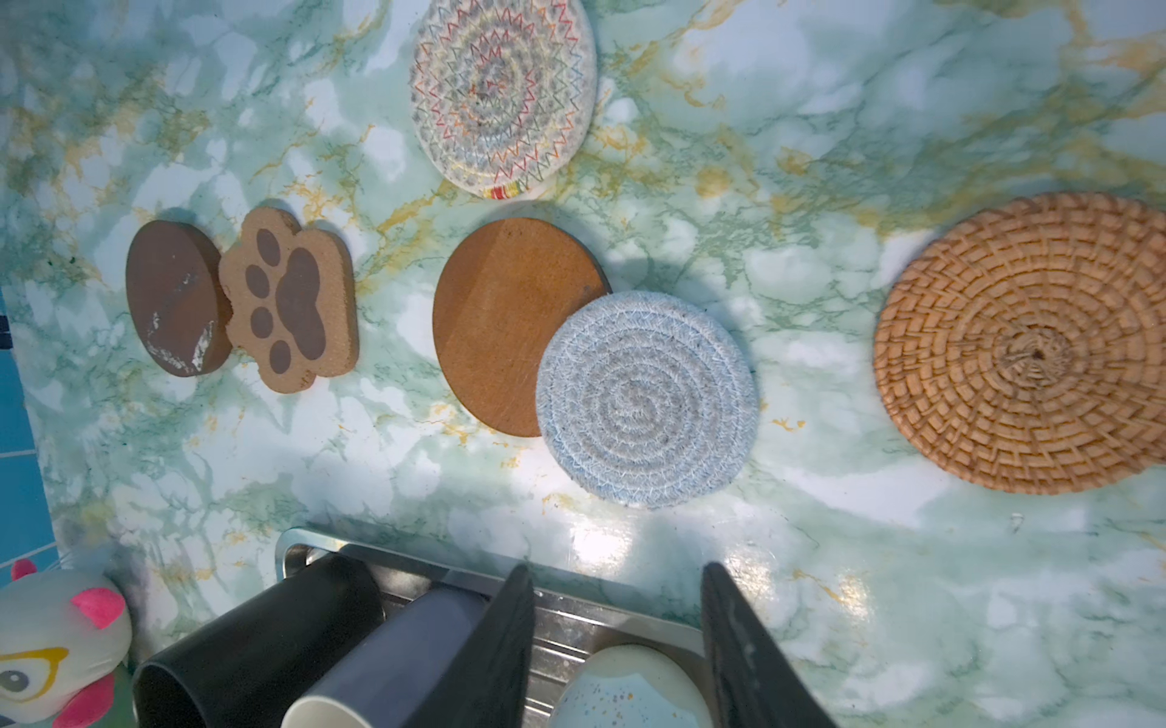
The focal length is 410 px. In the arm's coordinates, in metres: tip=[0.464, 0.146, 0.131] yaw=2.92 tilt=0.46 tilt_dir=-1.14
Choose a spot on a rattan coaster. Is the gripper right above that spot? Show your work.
Rattan coaster: at (1022, 375)
Spot straight below the gripper: (671, 444)
Error right in the picture ≈ 0.134 m
Error up in the picture ≈ 0.038 m
Picture right, in the arm's axes = (cos(yaw), sin(yaw)) = (cos(2.92), sin(2.92)) = (-0.976, 0.220)
Picture up, in the arm's axes = (-sin(yaw), cos(yaw)) = (-0.220, -0.976)
Move = error right × picture right + error up × picture up = 0.134 × (-0.976, 0.220) + 0.038 × (-0.220, -0.976) = (-0.139, -0.008) m
Goal = tip + move = (0.464, 0.146) + (-0.139, -0.008) = (0.325, 0.138) m
Length of the move = √((-0.139)² + (-0.008)²) = 0.139 m
Lined up (within 0.02 m)? 0.139 ≥ 0.02, so no
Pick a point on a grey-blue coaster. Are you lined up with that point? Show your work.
Grey-blue coaster: at (645, 395)
Spot straight below the gripper: (671, 444)
Error right in the picture ≈ -0.012 m
Error up in the picture ≈ 0.022 m
Picture right, in the arm's axes = (cos(yaw), sin(yaw)) = (cos(2.92), sin(2.92)) = (-0.976, 0.220)
Picture up, in the arm's axes = (-sin(yaw), cos(yaw)) = (-0.220, -0.976)
Move = error right × picture right + error up × picture up = -0.012 × (-0.976, 0.220) + 0.022 × (-0.220, -0.976) = (0.007, -0.024) m
Goal = tip + move = (0.464, 0.146) + (0.007, -0.024) = (0.471, 0.122) m
Length of the move = √(0.007² + (-0.024)²) = 0.025 m
Lined up (within 0.02 m)? 0.025 ≥ 0.02, so no
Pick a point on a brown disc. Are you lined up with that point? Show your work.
Brown disc: at (520, 276)
Spot straight below the gripper: (671, 444)
Error right in the picture ≈ -0.080 m
Error up in the picture ≈ 0.076 m
Picture right, in the arm's axes = (cos(yaw), sin(yaw)) = (cos(2.92), sin(2.92)) = (-0.976, 0.220)
Picture up, in the arm's axes = (-sin(yaw), cos(yaw)) = (-0.220, -0.976)
Move = error right × picture right + error up × picture up = -0.080 × (-0.976, 0.220) + 0.076 × (-0.220, -0.976) = (0.061, -0.092) m
Goal = tip + move = (0.464, 0.146) + (0.061, -0.092) = (0.525, 0.054) m
Length of the move = √(0.061² + (-0.092)²) = 0.110 m
Lined up (within 0.02 m)? 0.110 ≥ 0.02, so no
